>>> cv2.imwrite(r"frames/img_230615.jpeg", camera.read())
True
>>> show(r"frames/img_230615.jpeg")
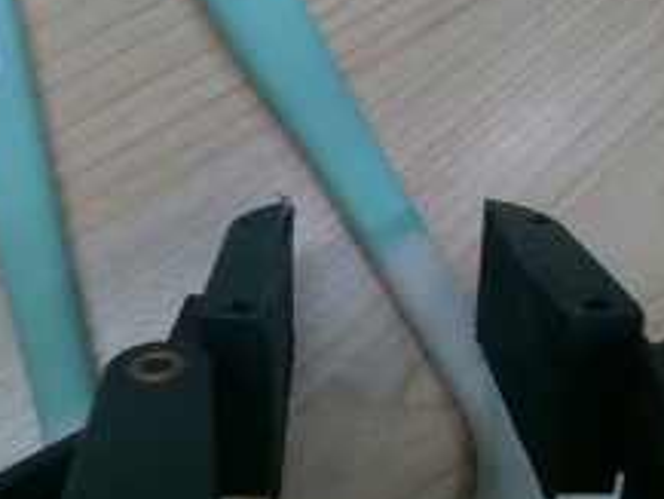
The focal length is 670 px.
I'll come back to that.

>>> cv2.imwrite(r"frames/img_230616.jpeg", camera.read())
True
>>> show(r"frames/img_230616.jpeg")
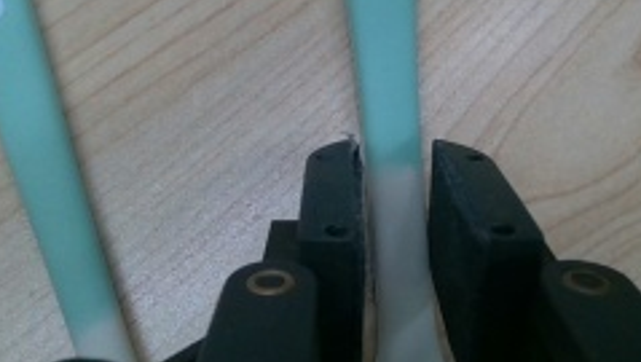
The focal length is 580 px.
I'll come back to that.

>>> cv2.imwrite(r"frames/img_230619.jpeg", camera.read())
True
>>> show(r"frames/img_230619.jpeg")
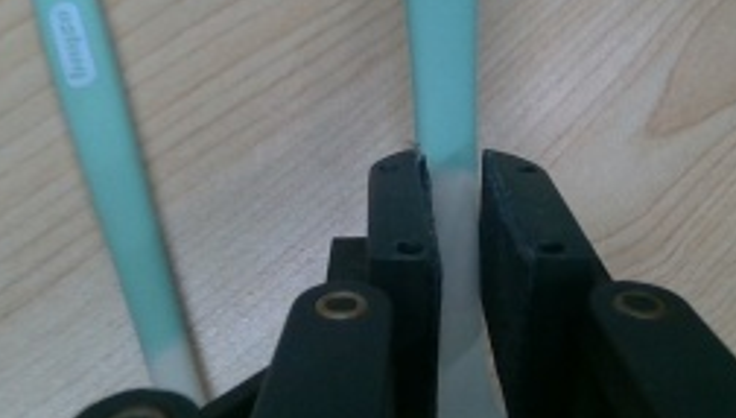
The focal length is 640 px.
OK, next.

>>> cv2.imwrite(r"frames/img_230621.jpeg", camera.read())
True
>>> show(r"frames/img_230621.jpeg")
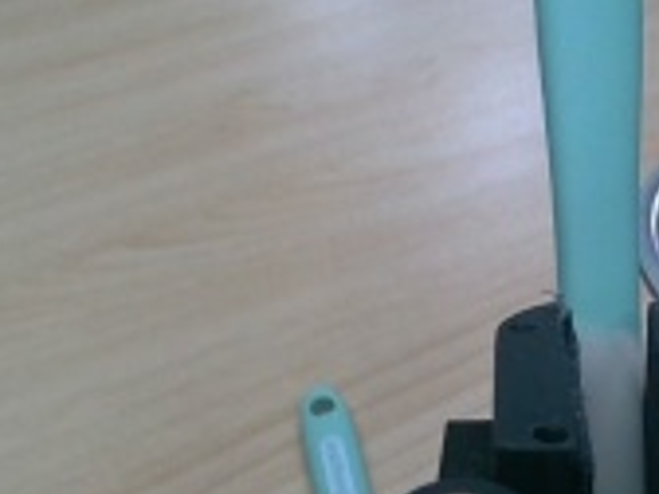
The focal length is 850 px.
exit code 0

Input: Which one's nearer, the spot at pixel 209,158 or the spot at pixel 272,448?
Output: The spot at pixel 272,448
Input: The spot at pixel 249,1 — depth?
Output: 46.2 centimeters
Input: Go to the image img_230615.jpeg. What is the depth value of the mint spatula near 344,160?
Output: 12.0 centimeters
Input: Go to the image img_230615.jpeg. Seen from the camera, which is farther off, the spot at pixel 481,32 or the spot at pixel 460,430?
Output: The spot at pixel 481,32
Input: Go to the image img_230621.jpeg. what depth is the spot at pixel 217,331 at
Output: 29.9 centimeters
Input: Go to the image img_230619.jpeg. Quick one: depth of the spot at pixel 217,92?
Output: 15.4 centimeters
